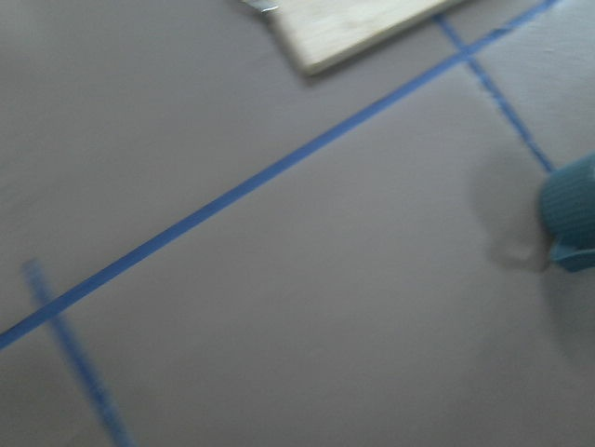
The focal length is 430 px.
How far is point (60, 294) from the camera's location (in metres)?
0.309

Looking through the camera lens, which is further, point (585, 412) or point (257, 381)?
point (585, 412)

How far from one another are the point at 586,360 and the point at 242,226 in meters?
0.302

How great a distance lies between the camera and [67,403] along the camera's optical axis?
0.965 feet

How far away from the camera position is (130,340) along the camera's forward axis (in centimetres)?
30.8

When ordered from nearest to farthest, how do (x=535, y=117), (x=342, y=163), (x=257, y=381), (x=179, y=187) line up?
(x=257, y=381) < (x=179, y=187) < (x=342, y=163) < (x=535, y=117)

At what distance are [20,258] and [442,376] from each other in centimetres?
32.6

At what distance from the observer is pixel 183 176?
34.0cm

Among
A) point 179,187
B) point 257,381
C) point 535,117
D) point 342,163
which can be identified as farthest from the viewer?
point 535,117

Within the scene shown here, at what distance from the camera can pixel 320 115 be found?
36.8 cm

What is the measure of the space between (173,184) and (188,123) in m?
0.053

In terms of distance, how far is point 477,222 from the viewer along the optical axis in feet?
1.208

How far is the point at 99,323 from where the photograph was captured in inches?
12.12

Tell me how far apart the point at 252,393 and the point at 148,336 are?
0.280 ft

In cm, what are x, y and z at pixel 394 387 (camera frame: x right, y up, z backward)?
(7.3, -12.2, -32.8)

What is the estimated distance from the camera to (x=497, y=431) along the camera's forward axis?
0.331m

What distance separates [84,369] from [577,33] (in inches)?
20.99

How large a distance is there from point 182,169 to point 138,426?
0.189 meters

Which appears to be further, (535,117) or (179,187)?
(535,117)

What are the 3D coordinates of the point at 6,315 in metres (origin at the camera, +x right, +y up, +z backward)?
(-0.204, -0.062, -0.301)

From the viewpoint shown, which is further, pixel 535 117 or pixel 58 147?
pixel 535 117

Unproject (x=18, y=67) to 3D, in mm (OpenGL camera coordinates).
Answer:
(-221, 125, -340)

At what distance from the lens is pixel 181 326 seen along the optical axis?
316 mm
